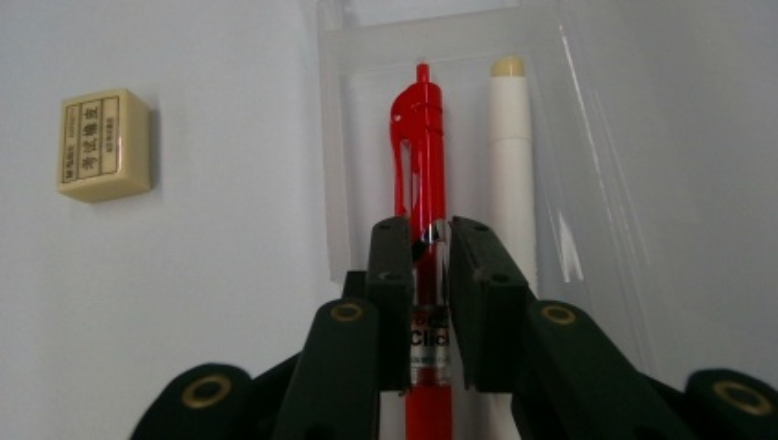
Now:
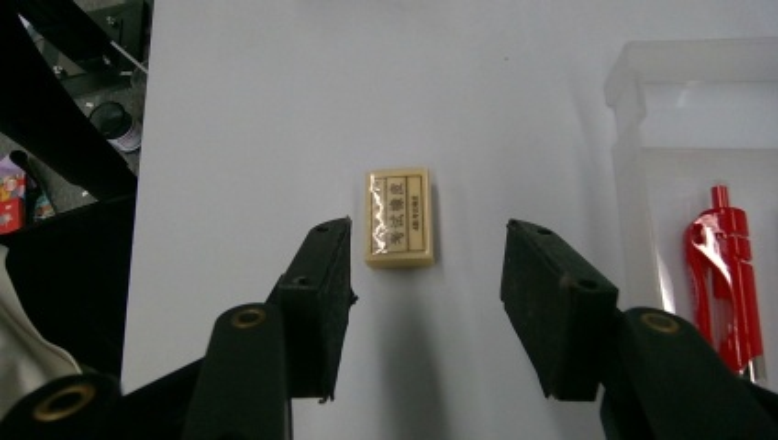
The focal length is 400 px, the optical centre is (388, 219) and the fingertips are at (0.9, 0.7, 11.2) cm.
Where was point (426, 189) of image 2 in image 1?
[124, 110]
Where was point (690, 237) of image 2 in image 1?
[392, 118]
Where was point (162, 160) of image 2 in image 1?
out of view
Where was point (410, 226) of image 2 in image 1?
[103, 149]
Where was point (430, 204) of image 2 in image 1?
[137, 126]
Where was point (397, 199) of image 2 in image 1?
[91, 124]
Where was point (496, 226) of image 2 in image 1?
[216, 139]
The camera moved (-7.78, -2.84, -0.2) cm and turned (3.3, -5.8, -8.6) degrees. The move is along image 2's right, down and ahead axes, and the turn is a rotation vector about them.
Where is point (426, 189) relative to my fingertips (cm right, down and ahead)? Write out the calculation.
In image 1: (124, 110)
Lens distortion: small
Without the rotation = (124, 110) rotated by (-3.3, 5.8, 8.6) degrees = (198, 107)
Parallax in x = 198 − 426 = -228 px
Pixels from centre = 198 − 388 = -190 px
Depth = (focal length × move right − pixels from centre × move ahead) / parallax = (400 × (-7.78) − (-190) × (-0.2)) / (-228) = (-3112 − 38) / (-228) = -3150 / (-228) = 13.8 cm
Right of the camera = (x − centre x) × depth / focal length = (426 − 388) × 13.8 / 400 = 1.3 cm
Down from the camera = (y − centre y) × depth / focal length = (189 − 219) × 13.8 / 400 = -1.0 cm
Offset = (right, down, depth) − fingertips = (1.3, -1.0, 13.8) − (0.9, 0.7, 11.2) = (0.4, -1.7, 2.6) cm
Between the fingers? no
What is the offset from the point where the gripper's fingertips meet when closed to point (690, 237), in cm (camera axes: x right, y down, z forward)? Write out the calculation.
In image 1: (392, 118)
Lens distortion: small
Without the rotation = (392, 118) rotated by (-3.3, 5.8, 8.6) degrees = (446, 146)
Parallax in x = 446 − 690 = -244 px
Pixels from centre = 446 − 388 = 58 px
Depth = (focal length × move right − pixels from centre × move ahead) / parallax = (400 × (-7.78) − 58 × (-0.2)) / (-244) = (-3112 − (-11.6)) / (-244) = -3100.4 / (-244) = 12.7 cm
Right of the camera = (x − centre x) × depth / focal length = (690 − 388) × 12.7 / 400 = 9.6 cm
Down from the camera = (y − centre y) × depth / focal length = (237 − 219) × 12.7 / 400 = 0.6 cm
Offset = (right, down, depth) − fingertips = (9.6, 0.6, 12.7) − (0.9, 0.7, 11.2) = (8.7, -0.1, 1.5) cm
Between the fingers? no
